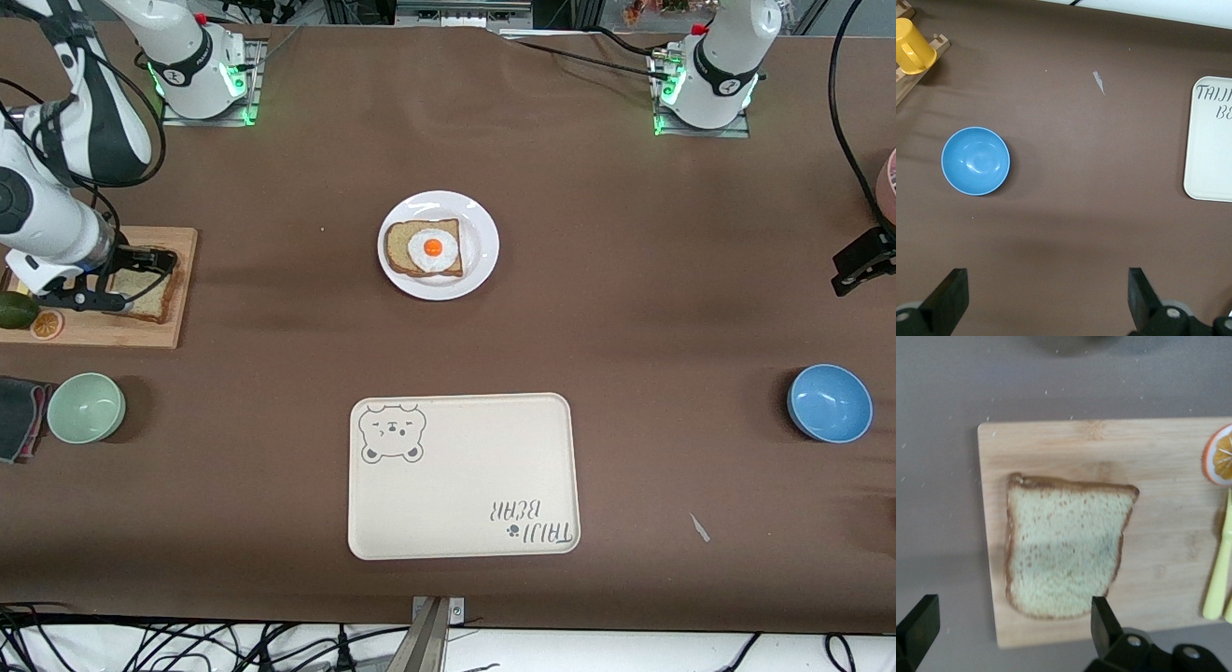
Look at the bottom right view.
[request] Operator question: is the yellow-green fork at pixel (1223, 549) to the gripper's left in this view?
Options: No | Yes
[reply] No
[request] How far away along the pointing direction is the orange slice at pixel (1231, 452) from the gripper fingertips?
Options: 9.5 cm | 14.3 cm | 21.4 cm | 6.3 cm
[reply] 9.5 cm
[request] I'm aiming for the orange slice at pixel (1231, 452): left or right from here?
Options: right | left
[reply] right
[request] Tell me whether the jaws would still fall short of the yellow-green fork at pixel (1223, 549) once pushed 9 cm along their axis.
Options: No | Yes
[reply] Yes
